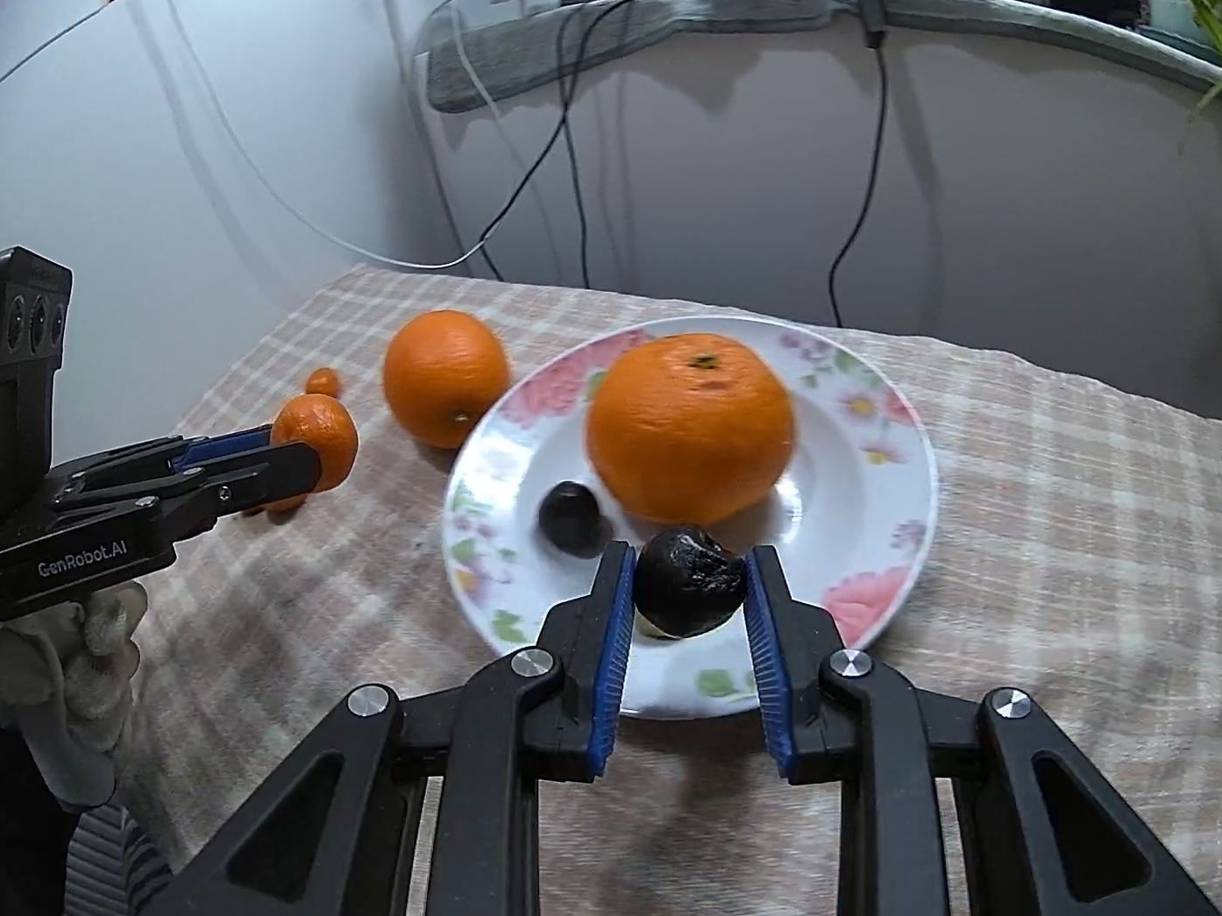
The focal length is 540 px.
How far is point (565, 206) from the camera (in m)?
0.507
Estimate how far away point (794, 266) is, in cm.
44.6
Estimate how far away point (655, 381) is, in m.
0.176
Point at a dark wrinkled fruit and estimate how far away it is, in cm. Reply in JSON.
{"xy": [691, 584], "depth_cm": 11.3}
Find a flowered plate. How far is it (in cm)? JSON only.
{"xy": [852, 513], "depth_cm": 18.2}
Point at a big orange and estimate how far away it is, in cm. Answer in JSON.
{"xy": [691, 426], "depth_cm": 16.7}
